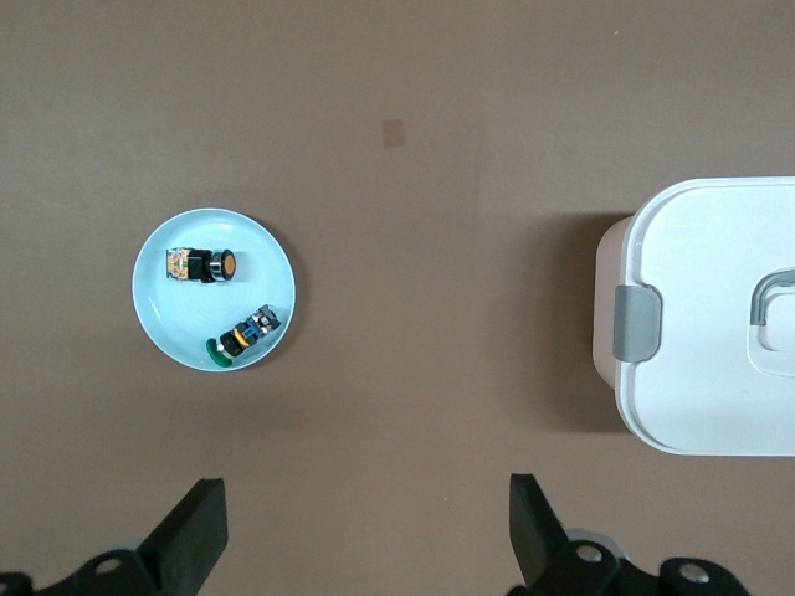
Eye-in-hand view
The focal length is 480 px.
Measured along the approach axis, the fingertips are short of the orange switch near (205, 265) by 36.7 cm.
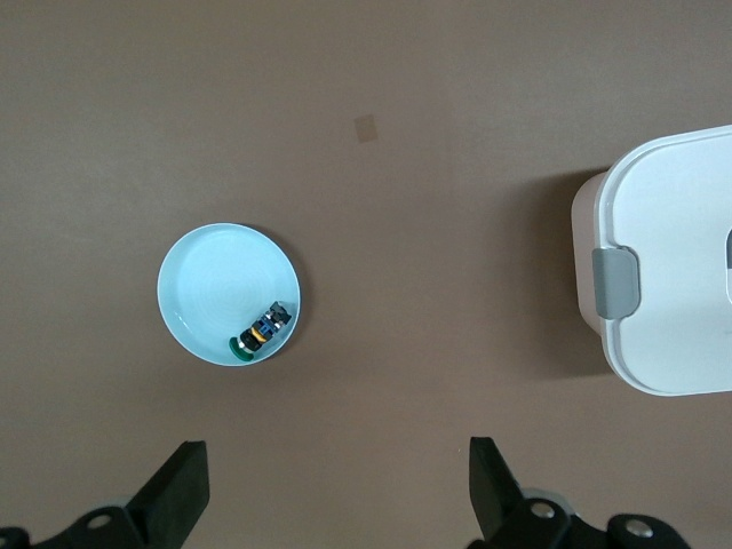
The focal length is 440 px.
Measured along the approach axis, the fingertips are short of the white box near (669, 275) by 23.0 cm.
